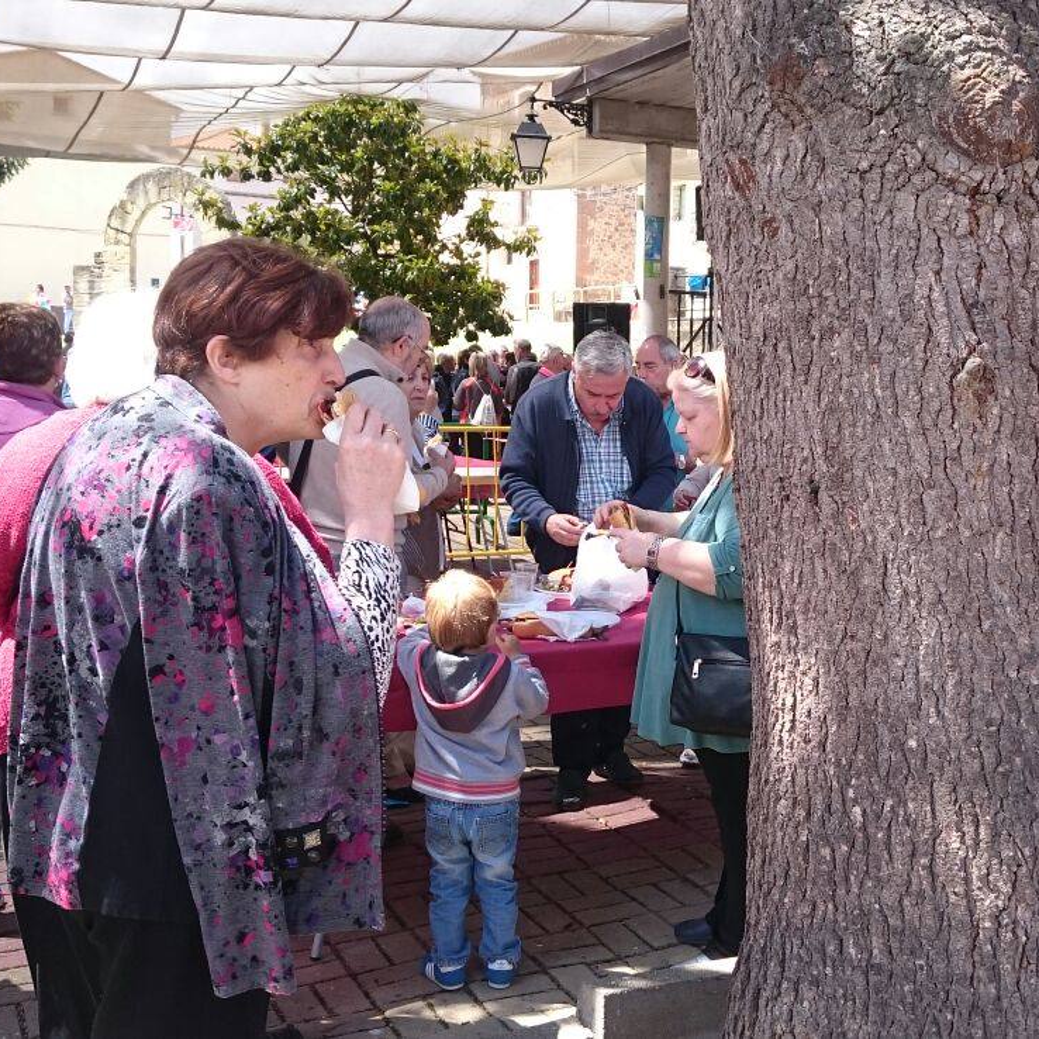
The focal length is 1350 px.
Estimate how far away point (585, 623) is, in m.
4.172
